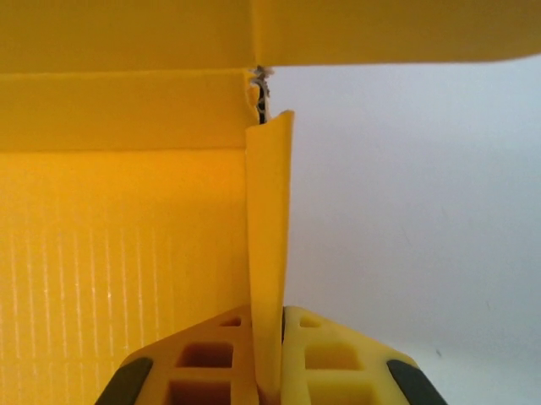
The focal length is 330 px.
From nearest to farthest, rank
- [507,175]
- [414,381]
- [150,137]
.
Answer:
1. [414,381]
2. [150,137]
3. [507,175]

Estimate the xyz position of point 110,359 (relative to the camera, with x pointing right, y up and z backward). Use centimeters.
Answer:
(-6.6, -6.4, -13.3)

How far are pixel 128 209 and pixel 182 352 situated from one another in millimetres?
83

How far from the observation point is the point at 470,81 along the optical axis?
16.0cm

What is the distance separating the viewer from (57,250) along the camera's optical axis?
135mm

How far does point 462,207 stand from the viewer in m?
0.149

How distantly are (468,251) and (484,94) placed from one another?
0.076 meters

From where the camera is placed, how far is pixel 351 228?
0.511 ft

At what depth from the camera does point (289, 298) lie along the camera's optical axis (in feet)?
0.505

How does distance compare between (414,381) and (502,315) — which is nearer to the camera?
(414,381)

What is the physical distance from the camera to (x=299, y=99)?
0.571 feet

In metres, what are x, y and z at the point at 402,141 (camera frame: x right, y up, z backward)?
(0.063, 0.029, -0.160)

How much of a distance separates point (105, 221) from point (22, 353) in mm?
64

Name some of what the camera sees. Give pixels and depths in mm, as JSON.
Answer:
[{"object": "wide orange panel", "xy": [118, 254], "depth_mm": 134}]

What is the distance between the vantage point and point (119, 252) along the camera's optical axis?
0.134m

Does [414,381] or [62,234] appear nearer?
[414,381]

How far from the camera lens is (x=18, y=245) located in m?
0.135
